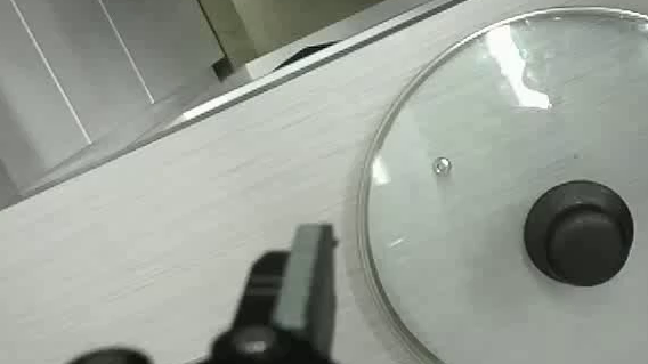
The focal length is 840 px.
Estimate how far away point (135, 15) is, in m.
1.051
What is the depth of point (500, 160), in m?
0.496
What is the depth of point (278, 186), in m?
0.508
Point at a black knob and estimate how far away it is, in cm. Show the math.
Location: (580, 223)
Endpoints: (561, 282), (595, 182)
Apparent span = √((595 - 561)² + (282 - 182)²) = 106 px
Real span ≈ 5.8 cm
Depth = focal length × real span / apparent span = 840 × 5.8 / 106 = 46.0 cm
